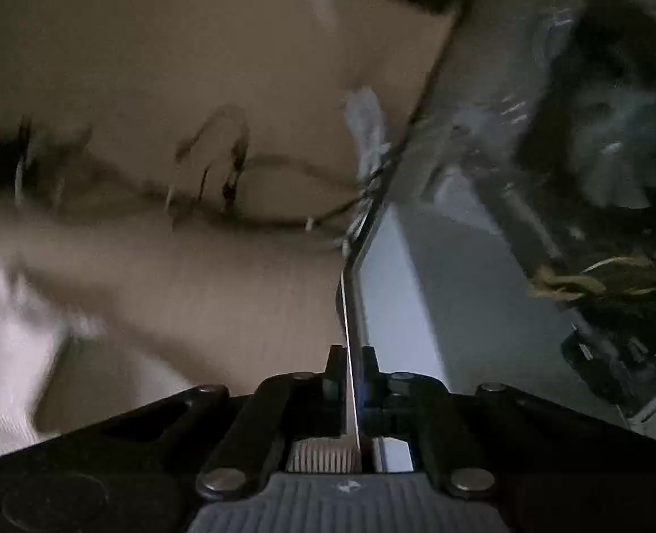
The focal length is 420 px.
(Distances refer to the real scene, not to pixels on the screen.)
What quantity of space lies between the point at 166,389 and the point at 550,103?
11.73 inches

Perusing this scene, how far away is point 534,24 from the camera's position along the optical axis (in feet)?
0.654

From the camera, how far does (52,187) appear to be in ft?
1.226

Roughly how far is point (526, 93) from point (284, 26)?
0.248 meters

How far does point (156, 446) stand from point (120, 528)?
0.021 metres

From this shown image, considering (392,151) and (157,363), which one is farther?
(392,151)

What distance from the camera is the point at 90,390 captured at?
9.69 inches

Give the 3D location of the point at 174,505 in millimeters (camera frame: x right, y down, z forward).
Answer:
(-21, 33, 49)

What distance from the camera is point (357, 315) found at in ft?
1.253

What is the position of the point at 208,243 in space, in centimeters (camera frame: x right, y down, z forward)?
(-12.4, -2.3, 43.1)

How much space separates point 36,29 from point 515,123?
46.3cm

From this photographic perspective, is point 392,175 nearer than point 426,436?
No

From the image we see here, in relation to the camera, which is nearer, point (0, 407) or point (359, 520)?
point (359, 520)

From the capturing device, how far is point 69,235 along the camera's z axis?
0.366 meters

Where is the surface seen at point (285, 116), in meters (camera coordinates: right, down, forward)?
(-0.043, -0.149, 0.403)

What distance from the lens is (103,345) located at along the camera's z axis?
272 mm

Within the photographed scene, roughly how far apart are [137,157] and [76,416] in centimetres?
28.4

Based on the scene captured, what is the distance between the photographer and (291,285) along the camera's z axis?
42.8cm

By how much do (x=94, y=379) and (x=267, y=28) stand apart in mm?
332

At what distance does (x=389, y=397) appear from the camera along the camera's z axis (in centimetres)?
9.4

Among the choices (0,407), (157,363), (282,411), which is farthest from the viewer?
(157,363)

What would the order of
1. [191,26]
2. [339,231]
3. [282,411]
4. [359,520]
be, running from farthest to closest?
[339,231] > [191,26] > [282,411] > [359,520]

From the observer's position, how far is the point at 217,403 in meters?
0.082
